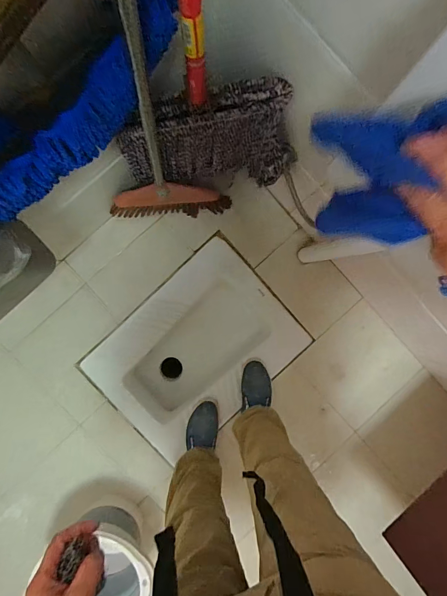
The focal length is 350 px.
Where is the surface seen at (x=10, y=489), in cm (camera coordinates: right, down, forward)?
(-64.1, 57.7, 104.2)

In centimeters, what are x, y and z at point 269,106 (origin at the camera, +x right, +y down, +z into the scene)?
(7.9, -33.3, 59.9)

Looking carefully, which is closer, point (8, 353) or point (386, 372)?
point (8, 353)

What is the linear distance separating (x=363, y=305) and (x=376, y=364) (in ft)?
0.657

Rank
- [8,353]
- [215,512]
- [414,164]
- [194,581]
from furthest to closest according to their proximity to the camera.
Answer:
1. [8,353]
2. [215,512]
3. [194,581]
4. [414,164]

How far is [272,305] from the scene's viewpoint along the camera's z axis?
107.5 cm

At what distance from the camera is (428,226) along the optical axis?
258mm

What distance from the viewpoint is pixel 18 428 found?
3.431 ft

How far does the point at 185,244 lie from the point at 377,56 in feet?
2.307

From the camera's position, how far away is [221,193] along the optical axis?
102.0 centimetres

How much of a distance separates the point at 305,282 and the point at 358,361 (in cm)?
31.5

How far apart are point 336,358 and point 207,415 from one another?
44.2 cm

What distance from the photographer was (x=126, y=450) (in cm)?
105.1

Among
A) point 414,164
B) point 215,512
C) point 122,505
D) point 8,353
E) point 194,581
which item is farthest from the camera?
point 122,505

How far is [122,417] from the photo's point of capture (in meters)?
1.051

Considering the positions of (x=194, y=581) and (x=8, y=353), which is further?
(x=8, y=353)

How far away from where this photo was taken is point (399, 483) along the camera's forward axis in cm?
109.5

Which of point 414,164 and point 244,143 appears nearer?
point 414,164

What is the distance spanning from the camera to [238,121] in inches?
24.45

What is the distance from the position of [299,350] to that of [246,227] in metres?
0.419

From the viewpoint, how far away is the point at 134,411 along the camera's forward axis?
1053 millimetres

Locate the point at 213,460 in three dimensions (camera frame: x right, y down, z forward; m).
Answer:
(-0.026, 0.427, 0.909)

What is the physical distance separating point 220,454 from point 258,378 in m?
0.240
